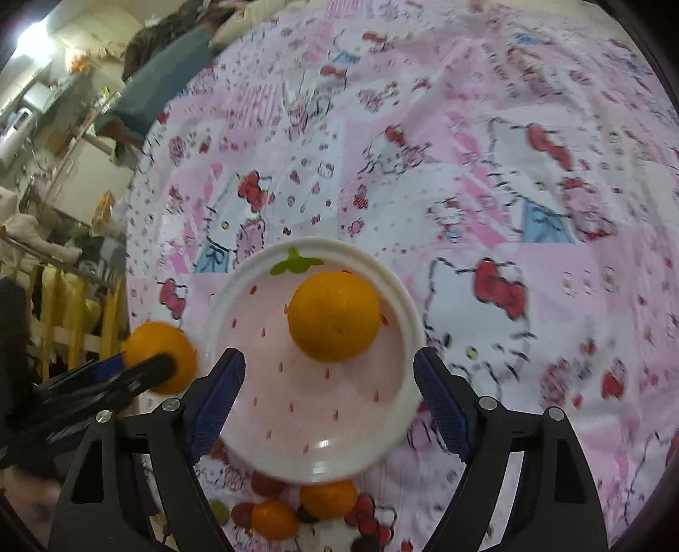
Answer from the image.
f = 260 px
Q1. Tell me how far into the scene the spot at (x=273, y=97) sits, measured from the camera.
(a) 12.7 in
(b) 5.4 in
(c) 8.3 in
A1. a

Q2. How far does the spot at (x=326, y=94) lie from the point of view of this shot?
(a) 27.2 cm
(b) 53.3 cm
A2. a

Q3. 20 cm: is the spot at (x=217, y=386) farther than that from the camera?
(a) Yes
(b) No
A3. b

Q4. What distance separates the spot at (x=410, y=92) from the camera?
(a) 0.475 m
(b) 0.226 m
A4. b

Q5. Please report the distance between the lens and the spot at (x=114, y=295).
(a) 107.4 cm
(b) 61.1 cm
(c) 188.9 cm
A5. a

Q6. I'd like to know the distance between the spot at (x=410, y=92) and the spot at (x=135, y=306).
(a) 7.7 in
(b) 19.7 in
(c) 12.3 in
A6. b

